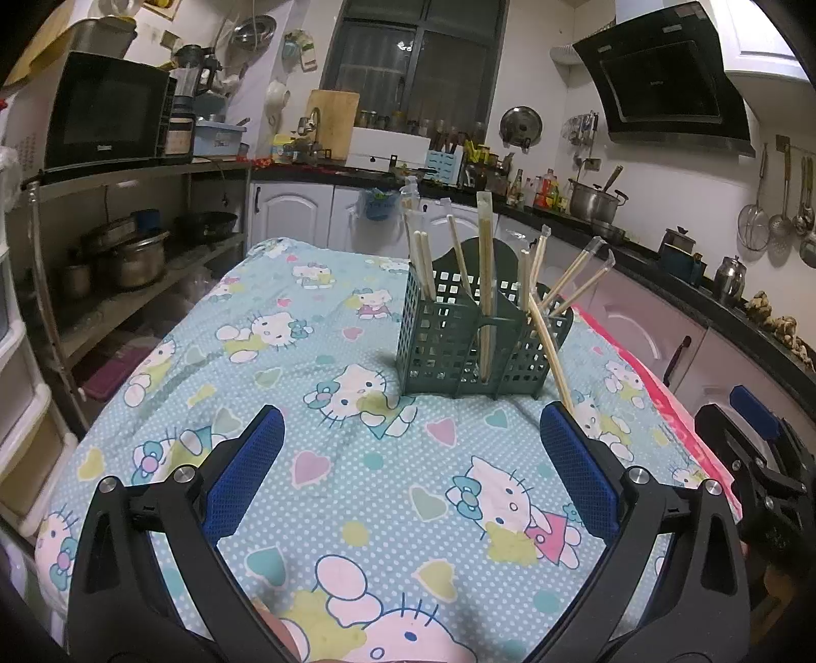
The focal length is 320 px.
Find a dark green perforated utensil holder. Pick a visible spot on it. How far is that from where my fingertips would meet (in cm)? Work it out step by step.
Where the fingertips would meet: at (407, 406), depth ≈ 13.1 cm
Dark green perforated utensil holder: at (437, 351), depth ≈ 31.0 cm
Ahead = object depth − fingertip depth = 31.0 − 13.1 = 17.9 cm
Right of the fingertips ≈ 3.0 cm
Down from the fingertips ≈ -0.9 cm
Straight-line distance = √(ahead² + right² + down²) = √(17.9² + 3.0² + (-0.9)²) = 18.2 cm
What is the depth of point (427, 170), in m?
1.655
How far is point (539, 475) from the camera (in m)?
0.246
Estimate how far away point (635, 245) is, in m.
1.154
